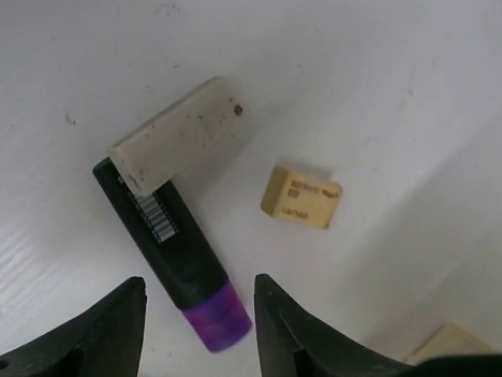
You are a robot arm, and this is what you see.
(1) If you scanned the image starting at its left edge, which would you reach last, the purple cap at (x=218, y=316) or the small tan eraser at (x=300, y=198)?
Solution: The small tan eraser
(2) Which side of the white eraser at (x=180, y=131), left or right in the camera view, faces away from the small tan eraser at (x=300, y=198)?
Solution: Left
